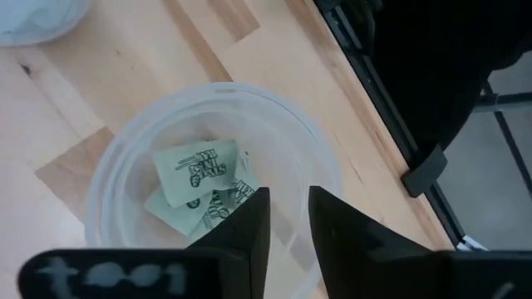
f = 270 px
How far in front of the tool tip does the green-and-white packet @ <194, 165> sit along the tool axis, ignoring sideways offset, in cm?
5.6 cm

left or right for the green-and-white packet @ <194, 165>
left

